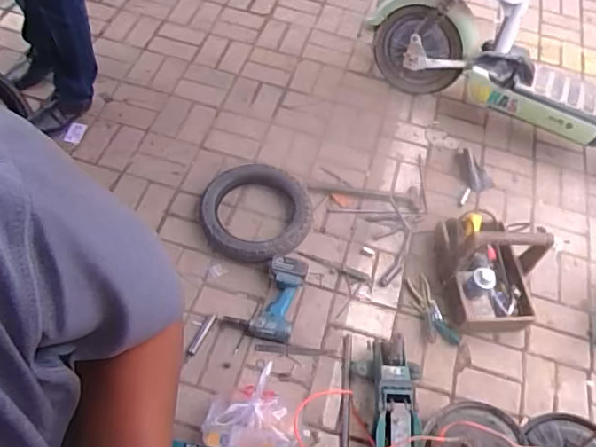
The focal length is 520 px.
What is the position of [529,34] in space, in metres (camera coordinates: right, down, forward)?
(1.009, -0.827, 2.289)

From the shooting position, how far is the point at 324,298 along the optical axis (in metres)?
1.558

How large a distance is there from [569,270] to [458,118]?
67.8 cm

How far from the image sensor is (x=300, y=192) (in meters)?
1.662

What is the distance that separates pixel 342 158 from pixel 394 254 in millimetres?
404

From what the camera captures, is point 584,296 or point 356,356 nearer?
point 356,356

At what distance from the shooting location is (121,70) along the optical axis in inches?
76.23

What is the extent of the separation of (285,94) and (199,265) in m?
0.777

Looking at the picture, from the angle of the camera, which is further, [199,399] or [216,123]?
[216,123]

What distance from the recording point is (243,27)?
2147 millimetres

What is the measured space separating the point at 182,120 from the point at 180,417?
100.8cm

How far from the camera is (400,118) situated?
1.963m

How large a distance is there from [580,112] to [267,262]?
44.53 inches

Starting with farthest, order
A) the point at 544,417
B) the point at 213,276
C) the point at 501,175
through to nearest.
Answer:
1. the point at 501,175
2. the point at 213,276
3. the point at 544,417

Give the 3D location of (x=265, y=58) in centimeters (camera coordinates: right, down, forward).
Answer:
(-12.8, -65.2, 207.6)

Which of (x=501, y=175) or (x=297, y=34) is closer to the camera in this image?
(x=501, y=175)

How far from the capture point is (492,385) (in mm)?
1487

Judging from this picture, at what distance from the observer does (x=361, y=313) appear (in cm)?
153.9

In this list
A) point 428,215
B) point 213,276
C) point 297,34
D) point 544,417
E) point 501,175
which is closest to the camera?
point 544,417

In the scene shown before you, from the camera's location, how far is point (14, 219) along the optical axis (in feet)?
0.674

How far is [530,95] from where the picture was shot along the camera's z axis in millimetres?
1763

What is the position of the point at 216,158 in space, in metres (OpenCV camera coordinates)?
(-0.273, -0.220, 1.765)

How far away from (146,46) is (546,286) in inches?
65.75
